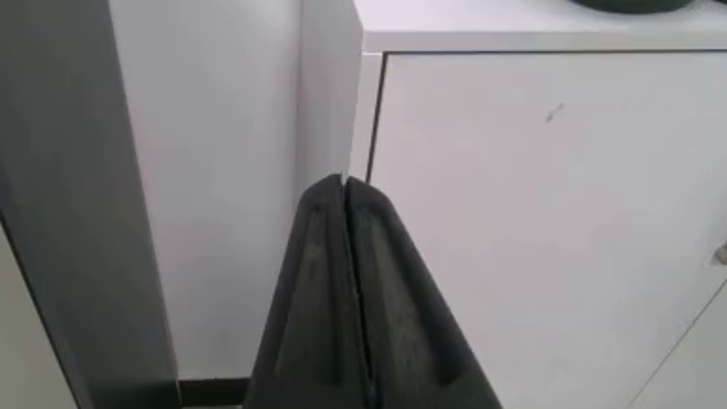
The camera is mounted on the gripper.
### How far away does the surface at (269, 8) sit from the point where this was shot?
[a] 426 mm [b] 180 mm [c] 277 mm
a

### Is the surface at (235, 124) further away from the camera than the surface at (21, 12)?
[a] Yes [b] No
a

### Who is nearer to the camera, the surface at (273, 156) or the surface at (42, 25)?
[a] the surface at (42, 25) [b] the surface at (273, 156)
a

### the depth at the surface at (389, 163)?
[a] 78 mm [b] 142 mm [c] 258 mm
c

